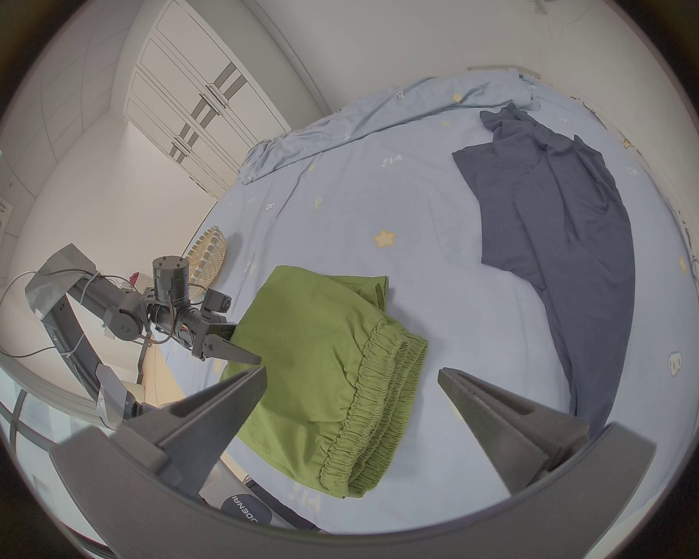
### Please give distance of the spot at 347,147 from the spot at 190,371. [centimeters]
Somewhere around 82cm.

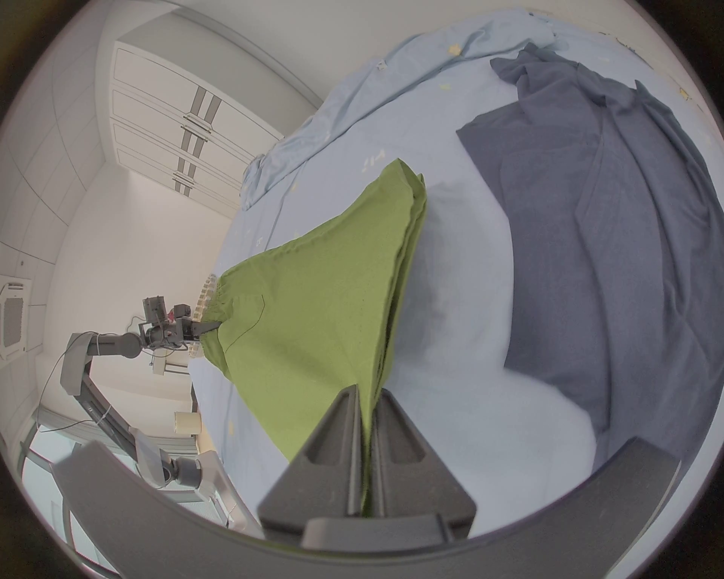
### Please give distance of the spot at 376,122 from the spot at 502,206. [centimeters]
Somewhere around 36cm.

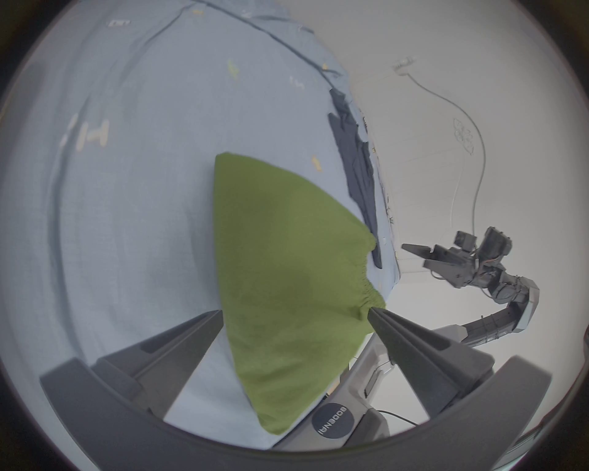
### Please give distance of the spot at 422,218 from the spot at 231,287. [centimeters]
Somewhere around 94cm.

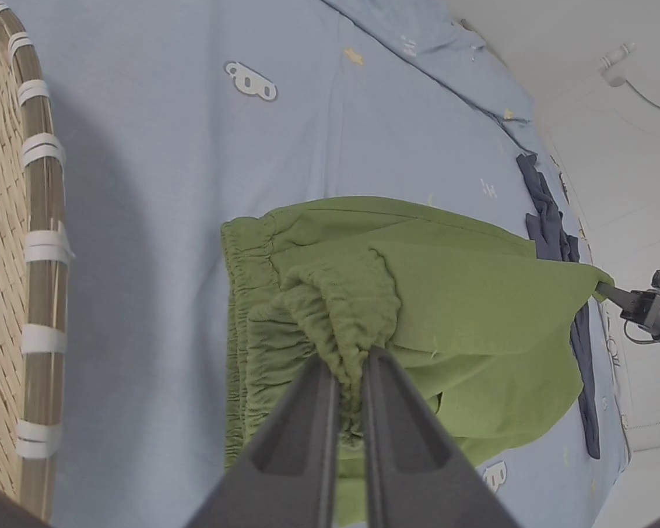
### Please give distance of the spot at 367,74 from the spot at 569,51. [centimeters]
Somewhere around 142cm.

